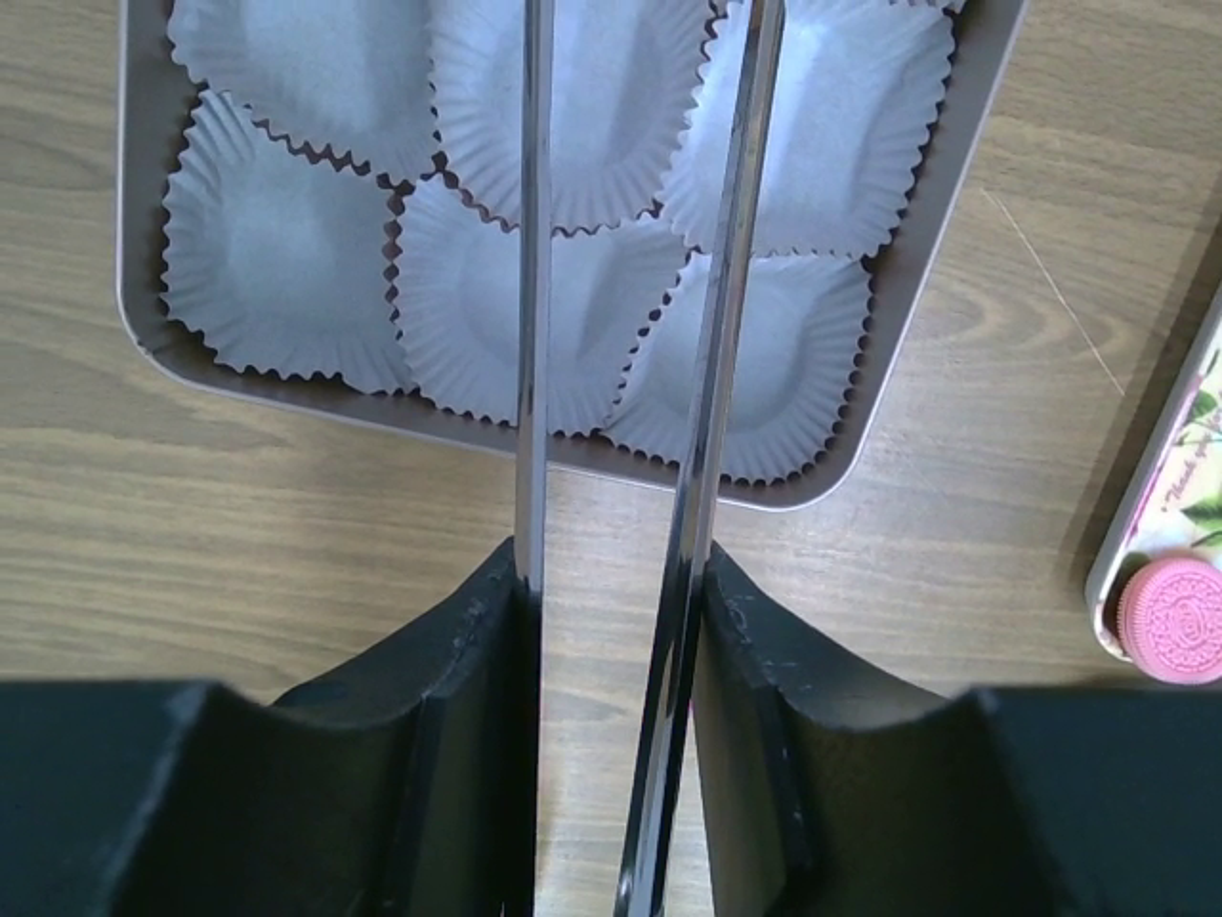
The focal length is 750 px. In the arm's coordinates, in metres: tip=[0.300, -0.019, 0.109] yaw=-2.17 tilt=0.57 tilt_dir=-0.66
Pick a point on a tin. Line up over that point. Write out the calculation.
Tin: at (919, 251)
Spot straight below the gripper: (603, 469)
Error right in the picture: about 0.078 m
Error up in the picture: about 0.056 m
Picture right, in the arm's axes = (cos(yaw), sin(yaw)) = (cos(-2.17), sin(-2.17)) = (-0.564, -0.826)
Picture up, in the arm's axes = (-sin(yaw), cos(yaw)) = (0.826, -0.564)
Move = error right * picture right + error up * picture up = 0.078 * (-0.564, -0.826) + 0.056 * (0.826, -0.564) = (0.002, -0.096) m
Goal = tip + move = (0.300, -0.019) + (0.002, -0.096) = (0.302, -0.115) m
Distance to move = sqrt(0.002^2 + (-0.096)^2) = 0.096 m
Lined up before the move (within 0.02 m)? 0.096 >= 0.02, so no
